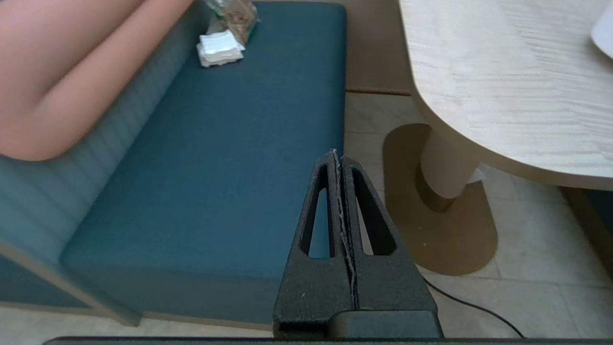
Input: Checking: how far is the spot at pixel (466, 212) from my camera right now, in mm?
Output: About 1142 millimeters.
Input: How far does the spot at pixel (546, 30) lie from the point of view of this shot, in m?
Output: About 0.527 meters.
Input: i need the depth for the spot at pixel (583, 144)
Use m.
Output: About 0.347 meters.
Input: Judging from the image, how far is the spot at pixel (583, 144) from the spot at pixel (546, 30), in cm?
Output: About 29.6 centimeters.
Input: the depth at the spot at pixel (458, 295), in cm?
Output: About 98.3 centimeters.
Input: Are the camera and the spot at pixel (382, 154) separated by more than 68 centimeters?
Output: Yes.
